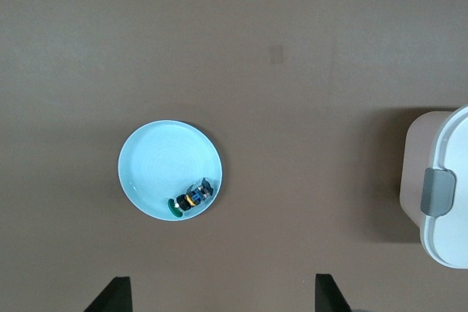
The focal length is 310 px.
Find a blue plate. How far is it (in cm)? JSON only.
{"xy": [167, 155], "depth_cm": 56.1}
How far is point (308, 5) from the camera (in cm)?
50.1
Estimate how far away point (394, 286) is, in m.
0.61
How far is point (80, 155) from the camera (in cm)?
56.8
